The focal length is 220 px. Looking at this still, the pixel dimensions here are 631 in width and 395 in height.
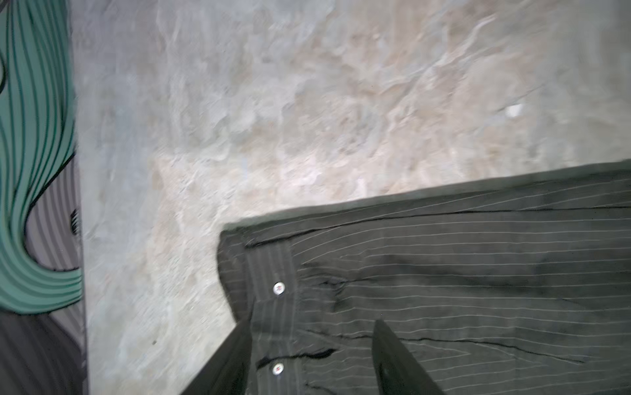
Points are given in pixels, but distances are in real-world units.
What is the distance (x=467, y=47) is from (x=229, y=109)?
1.001 ft

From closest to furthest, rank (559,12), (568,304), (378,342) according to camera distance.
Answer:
(378,342) → (568,304) → (559,12)

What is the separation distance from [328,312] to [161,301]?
0.700 ft

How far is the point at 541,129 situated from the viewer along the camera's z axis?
0.27m

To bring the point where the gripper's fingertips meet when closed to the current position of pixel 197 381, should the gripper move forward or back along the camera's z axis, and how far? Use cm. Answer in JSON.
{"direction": "back", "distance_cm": 3.3}

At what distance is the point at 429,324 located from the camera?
257mm

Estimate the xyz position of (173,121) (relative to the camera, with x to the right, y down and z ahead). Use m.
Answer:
(-0.176, -0.096, 0.281)

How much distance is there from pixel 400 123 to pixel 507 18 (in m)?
0.18

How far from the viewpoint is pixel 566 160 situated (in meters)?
0.27

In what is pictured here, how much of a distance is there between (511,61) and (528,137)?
0.09 meters

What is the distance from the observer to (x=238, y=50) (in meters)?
0.28

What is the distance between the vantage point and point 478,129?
272 mm

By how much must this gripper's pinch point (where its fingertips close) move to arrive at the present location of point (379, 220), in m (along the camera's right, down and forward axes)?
(0.080, -0.031, 0.164)

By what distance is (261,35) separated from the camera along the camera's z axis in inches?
10.96

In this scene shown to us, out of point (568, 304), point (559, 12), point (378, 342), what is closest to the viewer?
point (378, 342)

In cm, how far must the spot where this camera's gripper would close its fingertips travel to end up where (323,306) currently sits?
18.4

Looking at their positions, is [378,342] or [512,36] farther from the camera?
[512,36]

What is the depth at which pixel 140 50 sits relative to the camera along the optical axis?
28.3cm

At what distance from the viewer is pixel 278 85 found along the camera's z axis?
27.8 centimetres

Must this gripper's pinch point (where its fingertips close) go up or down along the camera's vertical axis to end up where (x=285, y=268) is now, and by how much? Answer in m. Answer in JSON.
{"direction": "down", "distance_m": 0.022}

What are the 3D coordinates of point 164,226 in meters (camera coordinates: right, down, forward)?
(-0.188, 0.029, 0.282)

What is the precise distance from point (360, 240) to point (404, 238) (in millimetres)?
51

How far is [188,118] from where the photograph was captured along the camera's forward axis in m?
0.28

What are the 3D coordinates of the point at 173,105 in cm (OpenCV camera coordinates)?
(-17.6, -11.5, 28.1)

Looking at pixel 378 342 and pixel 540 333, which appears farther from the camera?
pixel 540 333

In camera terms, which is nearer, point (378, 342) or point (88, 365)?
point (378, 342)
